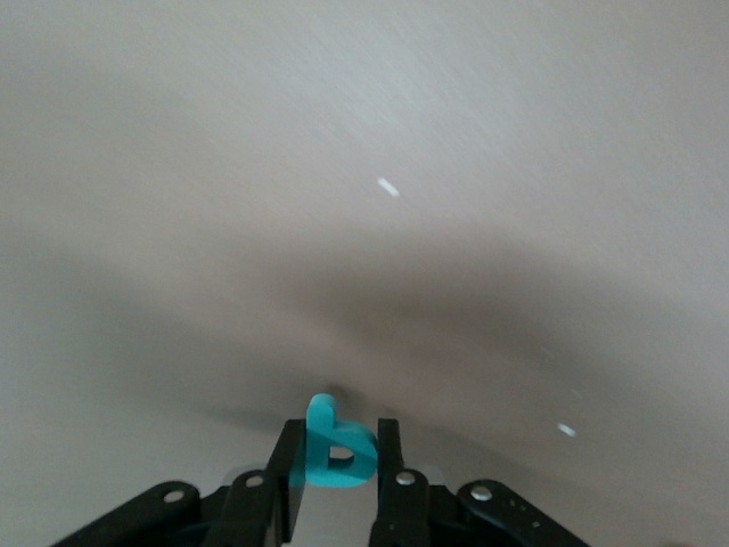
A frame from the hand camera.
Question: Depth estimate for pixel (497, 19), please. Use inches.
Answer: 5.6in

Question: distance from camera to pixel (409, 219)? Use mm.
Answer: 160mm

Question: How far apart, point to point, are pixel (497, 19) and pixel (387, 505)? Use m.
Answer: 0.149m

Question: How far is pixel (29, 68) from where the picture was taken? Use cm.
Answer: 16.6cm

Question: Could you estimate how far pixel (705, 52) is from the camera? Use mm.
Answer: 138mm

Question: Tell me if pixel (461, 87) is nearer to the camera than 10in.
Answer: yes

